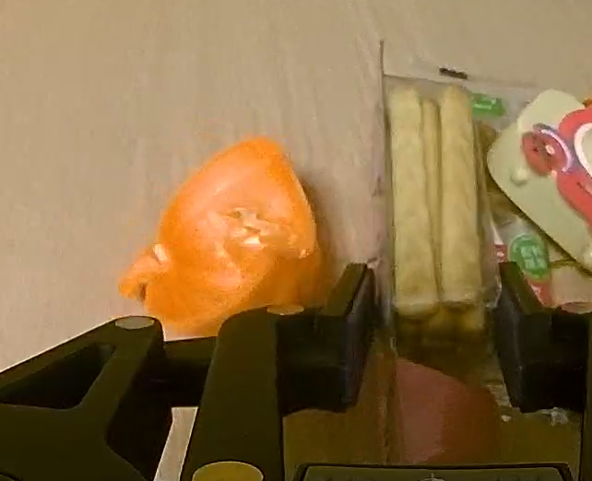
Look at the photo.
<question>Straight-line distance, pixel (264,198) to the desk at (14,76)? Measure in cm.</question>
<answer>11.7 centimetres</answer>
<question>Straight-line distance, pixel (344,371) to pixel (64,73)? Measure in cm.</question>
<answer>17.3 centimetres</answer>
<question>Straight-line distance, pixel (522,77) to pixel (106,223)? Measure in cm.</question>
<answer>16.0 centimetres</answer>
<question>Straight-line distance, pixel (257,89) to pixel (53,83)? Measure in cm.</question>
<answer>7.1 centimetres</answer>
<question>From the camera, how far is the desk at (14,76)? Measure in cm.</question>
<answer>22.5 centimetres</answer>
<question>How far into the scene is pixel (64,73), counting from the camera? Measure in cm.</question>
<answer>22.8 centimetres</answer>
